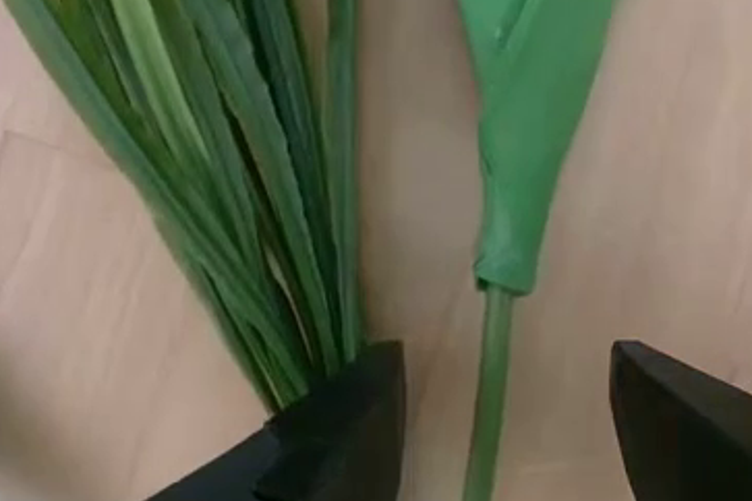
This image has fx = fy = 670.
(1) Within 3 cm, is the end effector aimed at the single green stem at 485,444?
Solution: yes
